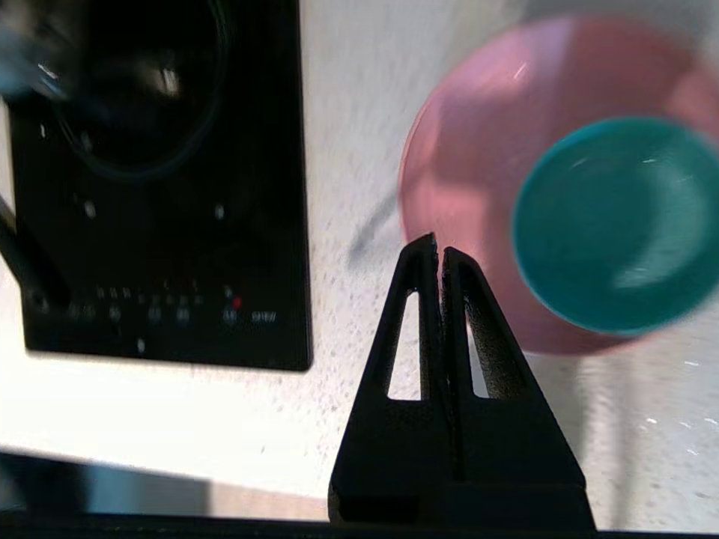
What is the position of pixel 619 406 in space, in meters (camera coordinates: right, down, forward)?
(0.168, 0.088, 0.299)

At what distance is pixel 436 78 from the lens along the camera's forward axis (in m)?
0.32

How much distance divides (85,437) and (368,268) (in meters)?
0.33

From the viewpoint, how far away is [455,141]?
315mm

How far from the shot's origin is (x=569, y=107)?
0.967 ft

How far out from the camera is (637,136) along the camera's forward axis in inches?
10.23

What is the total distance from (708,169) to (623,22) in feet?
0.32

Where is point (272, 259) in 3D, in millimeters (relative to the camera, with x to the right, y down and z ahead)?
(-65, -8, 378)

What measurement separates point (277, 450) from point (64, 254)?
26.1cm

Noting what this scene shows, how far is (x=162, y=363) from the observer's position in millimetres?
426

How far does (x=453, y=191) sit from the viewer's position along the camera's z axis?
0.32 m

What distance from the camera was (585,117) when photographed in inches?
11.50

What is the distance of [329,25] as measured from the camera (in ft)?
1.14

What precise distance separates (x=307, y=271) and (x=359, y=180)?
79 millimetres

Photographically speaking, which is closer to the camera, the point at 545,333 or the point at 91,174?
the point at 545,333

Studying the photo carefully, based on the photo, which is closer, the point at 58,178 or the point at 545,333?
the point at 545,333

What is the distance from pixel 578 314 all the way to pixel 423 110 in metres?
0.16

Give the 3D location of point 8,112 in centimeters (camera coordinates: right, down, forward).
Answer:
(-31.7, -14.2, 45.9)

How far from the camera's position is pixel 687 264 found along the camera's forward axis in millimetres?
259

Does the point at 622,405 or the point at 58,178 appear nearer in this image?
the point at 622,405

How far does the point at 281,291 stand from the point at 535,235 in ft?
0.63
